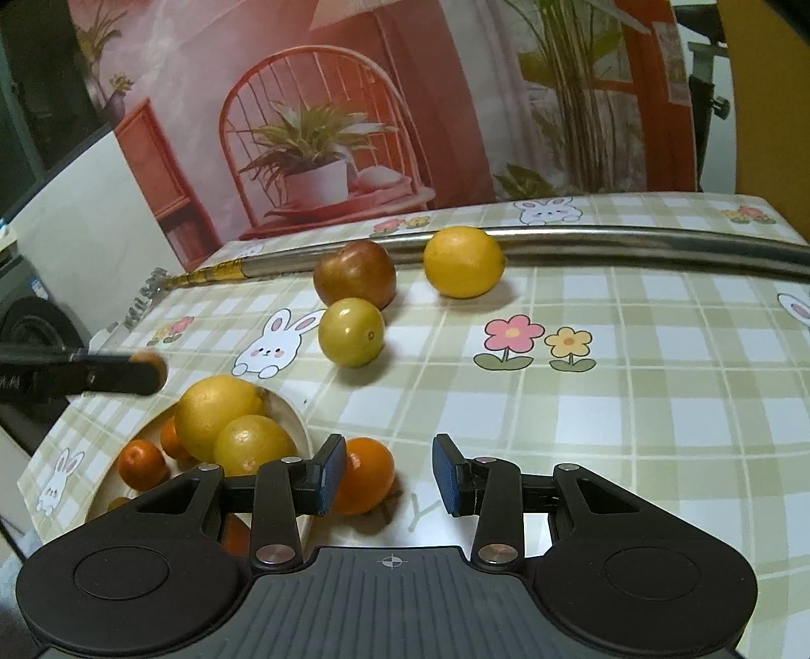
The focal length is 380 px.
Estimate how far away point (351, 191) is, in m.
0.69
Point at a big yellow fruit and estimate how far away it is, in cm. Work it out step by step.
Position in the image: (462, 259)
Edge pixels: (423, 262), (505, 262)
Size in pixels = 505 - 423 = 82 px
Physical size: about 6.1 cm
Distance = focal length * physical size / size in pixels = 380 * 6.1 / 82 = 28.3 cm
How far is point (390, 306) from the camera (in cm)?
32.0
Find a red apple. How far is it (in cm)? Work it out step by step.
Position in the image: (361, 268)
Edge pixels: (314, 270), (395, 276)
Size in pixels = sqrt((395 - 314)^2 + (276 - 270)^2) = 81 px
Physical size: about 6.6 cm
Distance = focal length * physical size / size in pixels = 380 * 6.6 / 81 = 31.0 cm
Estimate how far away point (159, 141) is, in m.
0.67
